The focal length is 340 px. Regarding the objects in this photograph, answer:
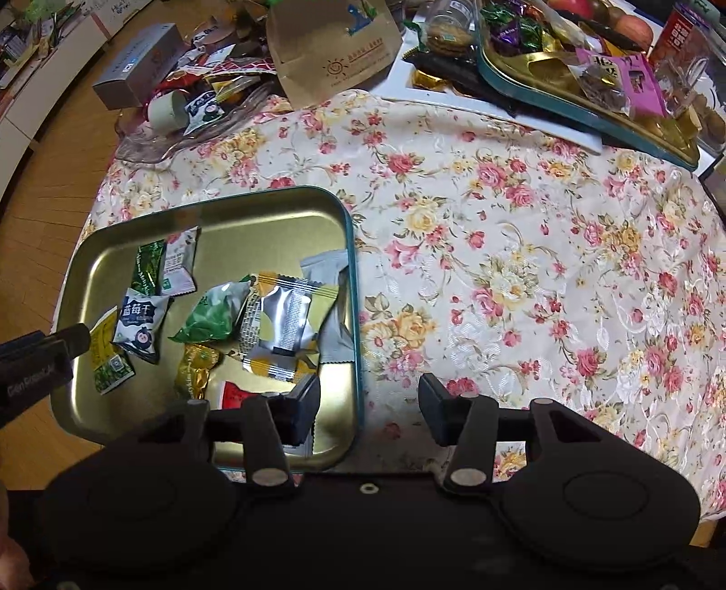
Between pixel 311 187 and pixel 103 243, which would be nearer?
pixel 311 187

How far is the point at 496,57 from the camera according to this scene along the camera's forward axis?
0.227 m

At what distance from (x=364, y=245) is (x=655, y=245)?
11.04 inches

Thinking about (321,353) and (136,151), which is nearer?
(321,353)

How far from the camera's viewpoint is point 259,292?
0.209 m

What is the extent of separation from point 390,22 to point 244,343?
0.359 m

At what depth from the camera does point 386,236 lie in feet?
0.856

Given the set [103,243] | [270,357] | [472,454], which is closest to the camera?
[472,454]

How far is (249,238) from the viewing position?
0.269m

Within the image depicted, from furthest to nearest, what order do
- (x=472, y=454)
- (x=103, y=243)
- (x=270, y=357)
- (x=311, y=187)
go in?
(x=103, y=243), (x=311, y=187), (x=270, y=357), (x=472, y=454)

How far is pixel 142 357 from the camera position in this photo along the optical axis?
0.236m

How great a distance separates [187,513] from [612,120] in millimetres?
379

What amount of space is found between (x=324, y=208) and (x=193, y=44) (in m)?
0.379

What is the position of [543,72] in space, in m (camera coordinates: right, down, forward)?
(0.159, -0.209, 0.232)

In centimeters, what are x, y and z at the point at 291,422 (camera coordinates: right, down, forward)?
(-2.4, 3.7, 9.4)

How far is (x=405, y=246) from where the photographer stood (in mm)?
257

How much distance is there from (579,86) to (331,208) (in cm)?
26.1

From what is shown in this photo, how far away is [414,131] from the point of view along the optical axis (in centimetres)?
27.4

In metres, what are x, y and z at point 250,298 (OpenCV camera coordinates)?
(-0.089, 0.000, 0.238)

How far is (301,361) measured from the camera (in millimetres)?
220

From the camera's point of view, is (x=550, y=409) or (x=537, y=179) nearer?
(x=550, y=409)

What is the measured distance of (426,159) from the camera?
27.5 cm

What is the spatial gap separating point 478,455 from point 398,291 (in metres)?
0.189
